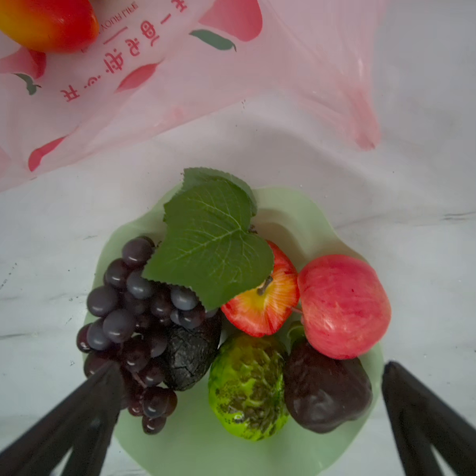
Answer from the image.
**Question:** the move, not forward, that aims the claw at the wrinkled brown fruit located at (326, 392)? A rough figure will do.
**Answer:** 0.05 m right, then 0.07 m down

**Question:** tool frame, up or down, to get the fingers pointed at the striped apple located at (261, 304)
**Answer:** Down

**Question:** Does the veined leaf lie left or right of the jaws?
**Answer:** Left

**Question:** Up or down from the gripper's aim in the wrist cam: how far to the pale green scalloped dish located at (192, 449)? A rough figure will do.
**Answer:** 0.15 m down

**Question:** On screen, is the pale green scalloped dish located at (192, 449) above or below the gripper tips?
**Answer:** Below

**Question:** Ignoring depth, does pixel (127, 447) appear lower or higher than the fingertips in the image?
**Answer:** Lower

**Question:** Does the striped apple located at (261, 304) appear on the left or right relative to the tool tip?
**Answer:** Right

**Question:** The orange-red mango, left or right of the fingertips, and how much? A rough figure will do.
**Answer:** 0.16 m left

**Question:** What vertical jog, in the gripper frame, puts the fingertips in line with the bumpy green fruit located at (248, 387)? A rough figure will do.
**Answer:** 0.09 m down

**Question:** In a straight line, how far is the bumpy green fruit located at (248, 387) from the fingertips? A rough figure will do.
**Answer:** ~0.11 m

